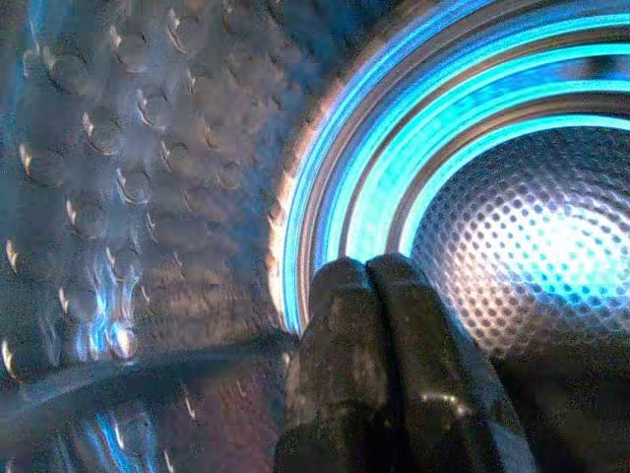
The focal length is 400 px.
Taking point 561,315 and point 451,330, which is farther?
point 561,315

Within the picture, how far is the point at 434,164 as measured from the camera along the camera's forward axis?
0.50 metres

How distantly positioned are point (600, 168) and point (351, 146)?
0.26 m

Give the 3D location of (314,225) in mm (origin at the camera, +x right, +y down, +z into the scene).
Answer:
(-1, -9, 503)

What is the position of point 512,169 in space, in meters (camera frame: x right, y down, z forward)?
(0.219, -0.070, 0.442)

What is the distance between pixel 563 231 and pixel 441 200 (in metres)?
0.13

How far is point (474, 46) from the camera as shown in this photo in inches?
17.11

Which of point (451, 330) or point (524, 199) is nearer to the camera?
point (451, 330)

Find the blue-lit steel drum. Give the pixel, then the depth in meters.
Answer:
[533,228], 0.431 meters

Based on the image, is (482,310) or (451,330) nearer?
(451,330)

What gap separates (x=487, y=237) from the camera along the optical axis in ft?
1.49

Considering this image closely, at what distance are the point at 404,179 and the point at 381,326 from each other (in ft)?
1.48

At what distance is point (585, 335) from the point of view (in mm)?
397

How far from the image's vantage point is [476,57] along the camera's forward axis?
440 mm

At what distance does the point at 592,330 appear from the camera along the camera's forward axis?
39.3 centimetres

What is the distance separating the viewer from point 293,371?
6.4 centimetres

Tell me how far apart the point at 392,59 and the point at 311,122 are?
0.12 meters

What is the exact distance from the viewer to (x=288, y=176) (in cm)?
48.5
